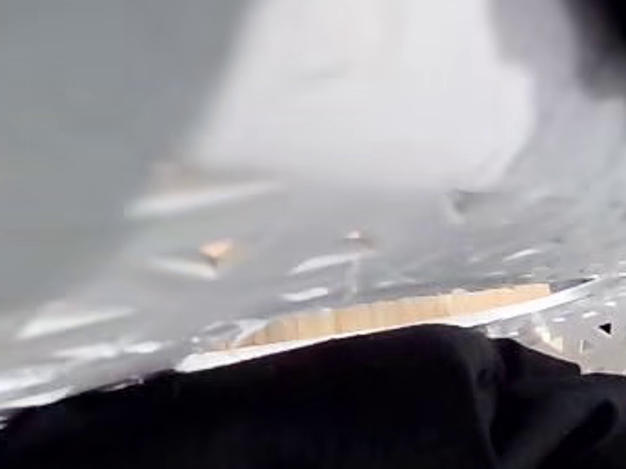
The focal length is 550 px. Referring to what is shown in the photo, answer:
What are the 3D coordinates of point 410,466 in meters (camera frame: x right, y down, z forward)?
(0.016, 0.038, 0.092)

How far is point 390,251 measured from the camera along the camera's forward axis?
0.068m

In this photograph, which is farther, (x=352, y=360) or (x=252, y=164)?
(x=352, y=360)

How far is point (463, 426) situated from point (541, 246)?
34mm

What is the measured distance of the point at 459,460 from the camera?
0.093 meters

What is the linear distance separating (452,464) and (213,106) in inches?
3.00

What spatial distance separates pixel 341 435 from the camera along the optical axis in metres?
0.094

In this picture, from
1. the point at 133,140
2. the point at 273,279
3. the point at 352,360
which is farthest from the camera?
the point at 352,360

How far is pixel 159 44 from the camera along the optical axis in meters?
0.038

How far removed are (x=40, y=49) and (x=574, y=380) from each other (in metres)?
0.139

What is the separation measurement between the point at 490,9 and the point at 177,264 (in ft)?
0.125

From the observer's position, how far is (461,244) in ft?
0.237

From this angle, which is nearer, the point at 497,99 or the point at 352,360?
the point at 497,99

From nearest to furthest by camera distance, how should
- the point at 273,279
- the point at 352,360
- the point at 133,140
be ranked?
the point at 133,140 → the point at 273,279 → the point at 352,360

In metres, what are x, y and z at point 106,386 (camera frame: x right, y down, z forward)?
(-0.030, 0.022, 0.086)

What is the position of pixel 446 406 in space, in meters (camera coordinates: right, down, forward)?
(0.024, 0.030, 0.097)

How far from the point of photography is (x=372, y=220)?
0.058m

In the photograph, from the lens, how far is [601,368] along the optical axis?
0.174 m

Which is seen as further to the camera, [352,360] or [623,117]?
[352,360]

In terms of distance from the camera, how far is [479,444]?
0.095 meters

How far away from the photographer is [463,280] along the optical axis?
0.095m

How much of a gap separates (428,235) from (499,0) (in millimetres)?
29

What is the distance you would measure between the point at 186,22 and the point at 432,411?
8.0 centimetres
